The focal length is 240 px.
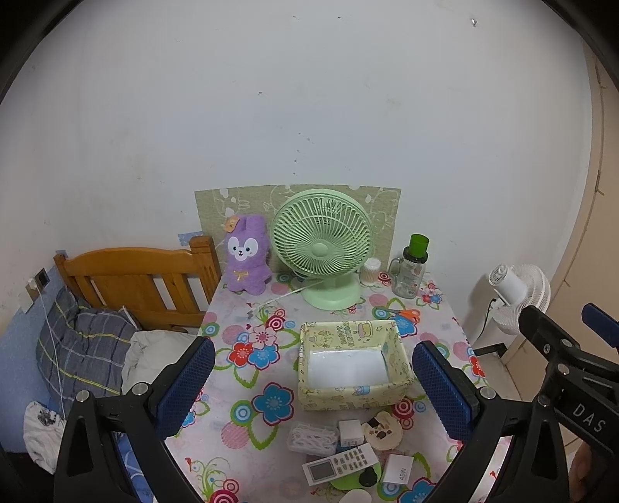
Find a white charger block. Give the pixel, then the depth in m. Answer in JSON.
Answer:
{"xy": [351, 432], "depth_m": 0.348}

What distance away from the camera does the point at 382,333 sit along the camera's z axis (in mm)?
493

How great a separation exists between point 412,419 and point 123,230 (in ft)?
3.427

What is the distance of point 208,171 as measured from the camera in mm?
590

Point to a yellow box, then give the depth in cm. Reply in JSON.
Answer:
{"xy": [347, 332], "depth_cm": 48.9}

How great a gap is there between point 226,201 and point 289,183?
19.3 cm

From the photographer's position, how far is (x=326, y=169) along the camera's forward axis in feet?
1.990

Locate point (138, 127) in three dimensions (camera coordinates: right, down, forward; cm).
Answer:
(-52.0, -42.7, 47.1)

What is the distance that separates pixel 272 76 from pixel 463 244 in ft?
2.699

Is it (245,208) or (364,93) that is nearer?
(364,93)

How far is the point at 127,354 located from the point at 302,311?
674 millimetres

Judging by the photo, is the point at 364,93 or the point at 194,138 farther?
the point at 194,138

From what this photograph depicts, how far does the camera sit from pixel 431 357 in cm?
9.2

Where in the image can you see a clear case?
(313, 438)

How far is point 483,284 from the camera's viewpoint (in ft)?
2.843

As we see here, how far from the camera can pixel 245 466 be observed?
1.011 feet

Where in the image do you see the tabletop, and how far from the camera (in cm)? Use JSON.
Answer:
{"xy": [239, 387], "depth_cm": 45.2}

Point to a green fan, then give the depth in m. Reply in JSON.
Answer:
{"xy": [323, 248], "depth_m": 0.483}

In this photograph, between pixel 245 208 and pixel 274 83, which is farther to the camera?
pixel 245 208

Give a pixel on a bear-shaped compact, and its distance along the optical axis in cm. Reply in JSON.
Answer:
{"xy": [383, 429], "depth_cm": 36.5}

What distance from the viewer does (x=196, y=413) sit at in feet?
1.269

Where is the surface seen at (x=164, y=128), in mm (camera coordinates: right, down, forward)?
(-423, -406, 492)

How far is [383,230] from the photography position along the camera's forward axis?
28.22 inches
